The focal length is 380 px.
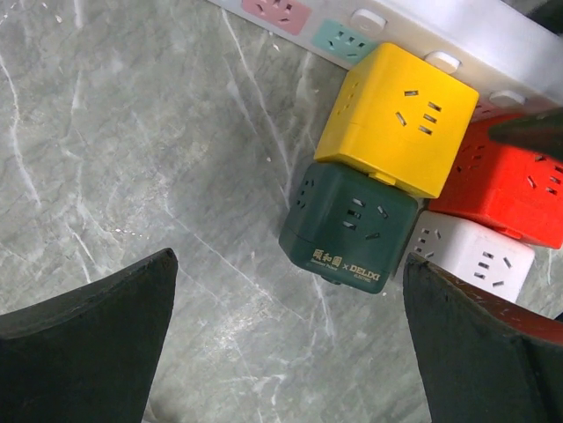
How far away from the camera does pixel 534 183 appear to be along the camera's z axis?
0.648 ft

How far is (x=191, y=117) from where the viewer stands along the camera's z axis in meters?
0.231

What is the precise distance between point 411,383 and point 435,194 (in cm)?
17.3

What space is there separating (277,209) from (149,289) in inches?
5.25

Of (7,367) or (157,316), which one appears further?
(157,316)

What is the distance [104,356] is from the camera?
97 mm

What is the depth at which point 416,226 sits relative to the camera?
0.806 feet

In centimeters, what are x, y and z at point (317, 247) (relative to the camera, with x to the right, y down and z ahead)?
(1.8, 1.8, 19.3)

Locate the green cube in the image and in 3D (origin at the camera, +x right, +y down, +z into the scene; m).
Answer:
[348, 226], at (0.035, 0.008, 0.193)

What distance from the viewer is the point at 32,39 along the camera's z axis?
0.214 meters

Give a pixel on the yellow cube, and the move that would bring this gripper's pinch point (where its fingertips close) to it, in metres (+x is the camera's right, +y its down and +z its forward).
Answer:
[397,119], offset (0.053, -0.063, 0.032)

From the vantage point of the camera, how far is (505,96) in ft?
0.599

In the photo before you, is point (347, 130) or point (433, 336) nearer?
point (433, 336)

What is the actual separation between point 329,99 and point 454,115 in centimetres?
8.2

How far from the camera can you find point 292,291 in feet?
0.850

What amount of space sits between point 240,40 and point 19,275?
7.56 inches

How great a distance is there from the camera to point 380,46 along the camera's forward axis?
0.183m

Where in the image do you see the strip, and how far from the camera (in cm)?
(470, 44), 16.4 cm

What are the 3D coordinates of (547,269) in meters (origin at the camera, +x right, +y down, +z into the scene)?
(0.210, 0.045, 0.284)

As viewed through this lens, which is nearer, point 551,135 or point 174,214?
point 551,135
